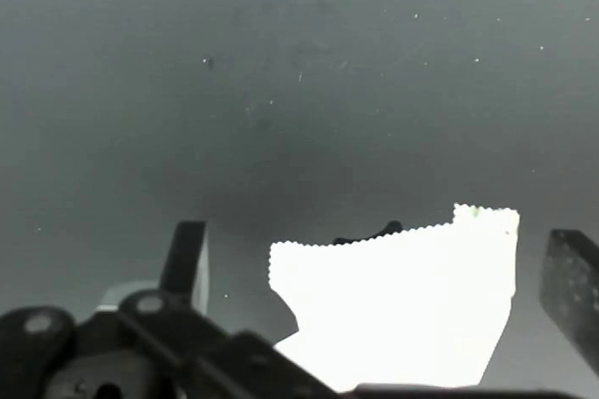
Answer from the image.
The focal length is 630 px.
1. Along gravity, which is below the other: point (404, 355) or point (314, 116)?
point (314, 116)
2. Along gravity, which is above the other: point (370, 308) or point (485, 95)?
point (370, 308)
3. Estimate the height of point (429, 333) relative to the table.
23.3 cm
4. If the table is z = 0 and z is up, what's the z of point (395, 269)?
23.1 cm
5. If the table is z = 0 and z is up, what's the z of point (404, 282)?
23.1 cm
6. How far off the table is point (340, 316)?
23.3 cm
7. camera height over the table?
44.1 cm
